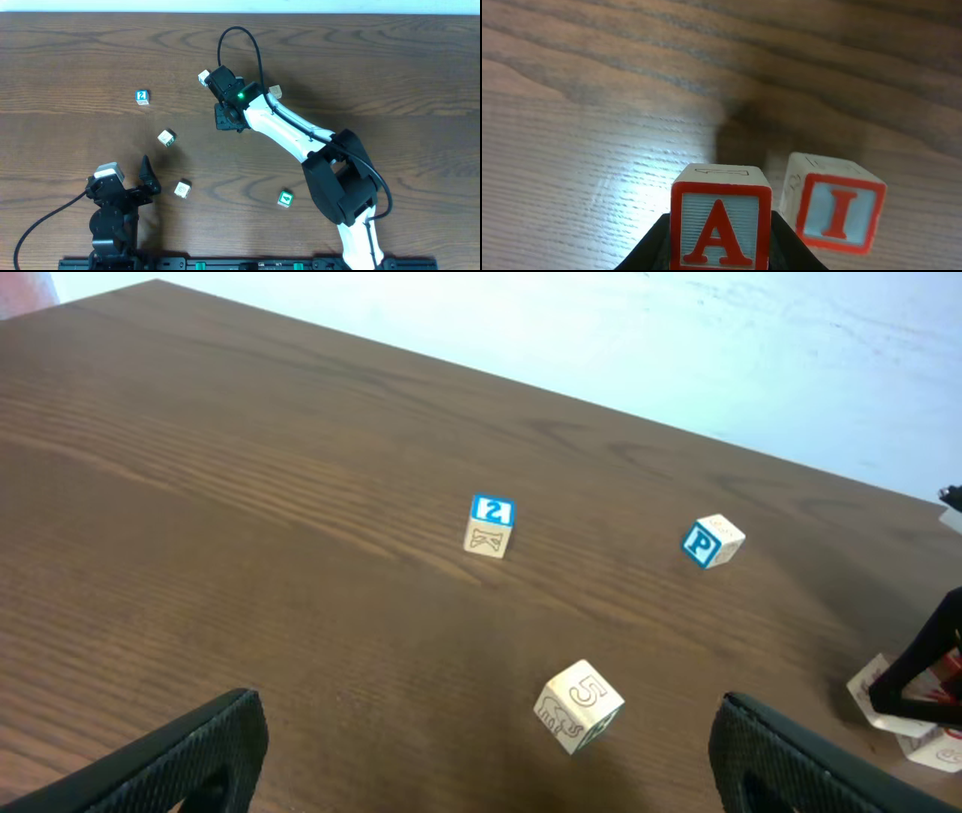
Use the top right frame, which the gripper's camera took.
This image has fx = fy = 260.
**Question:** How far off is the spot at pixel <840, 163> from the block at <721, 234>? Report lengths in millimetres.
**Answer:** Around 66 millimetres.

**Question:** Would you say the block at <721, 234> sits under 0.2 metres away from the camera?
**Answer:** Yes.

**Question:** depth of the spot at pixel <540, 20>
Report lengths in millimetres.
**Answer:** Around 124 millimetres.

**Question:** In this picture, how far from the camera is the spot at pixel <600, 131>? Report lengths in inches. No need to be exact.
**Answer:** Around 5 inches.

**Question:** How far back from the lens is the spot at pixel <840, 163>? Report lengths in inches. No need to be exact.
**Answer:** Around 5 inches.

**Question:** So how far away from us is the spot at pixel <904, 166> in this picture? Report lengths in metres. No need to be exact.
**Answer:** Around 0.12 metres.

